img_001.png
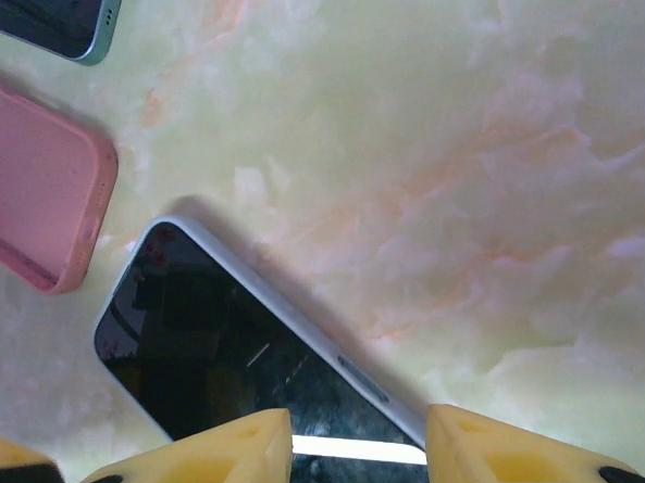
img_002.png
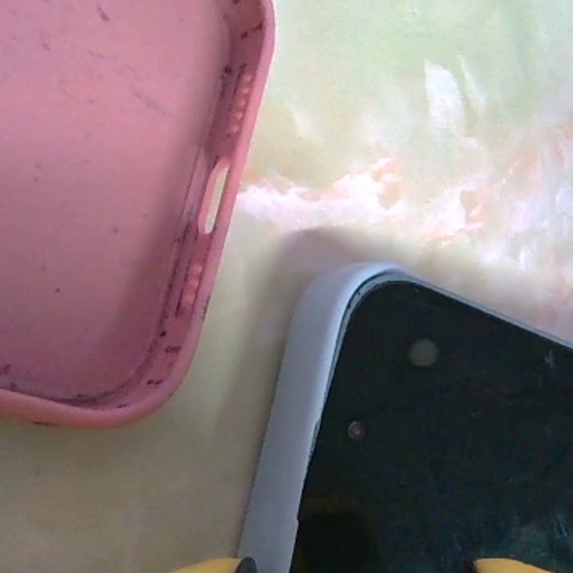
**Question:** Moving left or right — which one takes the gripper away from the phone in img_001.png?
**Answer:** right

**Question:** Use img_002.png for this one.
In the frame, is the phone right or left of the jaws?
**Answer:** right

